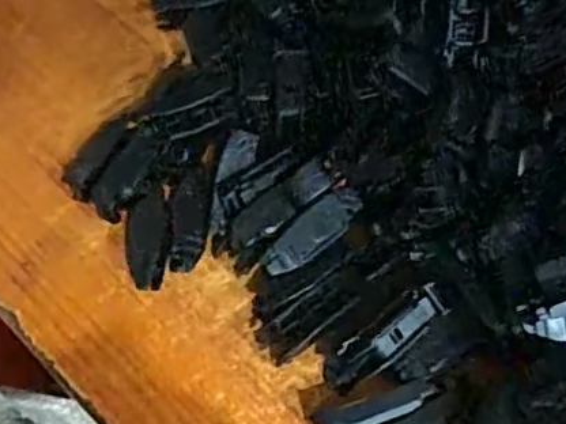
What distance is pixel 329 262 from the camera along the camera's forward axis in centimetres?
32.4

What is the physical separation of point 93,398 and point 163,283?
0.059 m

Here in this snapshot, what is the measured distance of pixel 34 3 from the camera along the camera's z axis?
42.6 centimetres

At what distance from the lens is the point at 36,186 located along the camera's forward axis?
0.369 metres

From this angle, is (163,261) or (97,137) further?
(97,137)

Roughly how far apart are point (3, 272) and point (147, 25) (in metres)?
0.161

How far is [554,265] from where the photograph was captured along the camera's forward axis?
0.293 metres

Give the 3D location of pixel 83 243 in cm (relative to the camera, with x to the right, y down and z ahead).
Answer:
(-9.4, 1.5, 35.6)

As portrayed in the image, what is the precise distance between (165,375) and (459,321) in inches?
4.90

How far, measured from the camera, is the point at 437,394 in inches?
11.80

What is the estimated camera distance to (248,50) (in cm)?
38.4

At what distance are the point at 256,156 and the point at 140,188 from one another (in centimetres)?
5.9

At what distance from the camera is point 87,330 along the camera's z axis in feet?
1.087

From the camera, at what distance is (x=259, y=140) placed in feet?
1.150

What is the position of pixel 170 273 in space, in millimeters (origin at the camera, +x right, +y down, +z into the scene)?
(-51, 28, 344)

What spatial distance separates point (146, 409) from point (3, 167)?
0.478 feet

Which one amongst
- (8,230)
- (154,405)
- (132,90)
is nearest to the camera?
(154,405)

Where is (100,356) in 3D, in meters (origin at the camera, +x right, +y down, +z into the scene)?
(-0.079, 0.063, 0.326)

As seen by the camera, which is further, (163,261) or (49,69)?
(49,69)

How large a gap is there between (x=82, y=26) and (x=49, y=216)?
12.1 centimetres

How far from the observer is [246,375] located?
0.322 metres

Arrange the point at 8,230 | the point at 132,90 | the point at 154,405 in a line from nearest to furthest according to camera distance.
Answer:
1. the point at 154,405
2. the point at 8,230
3. the point at 132,90
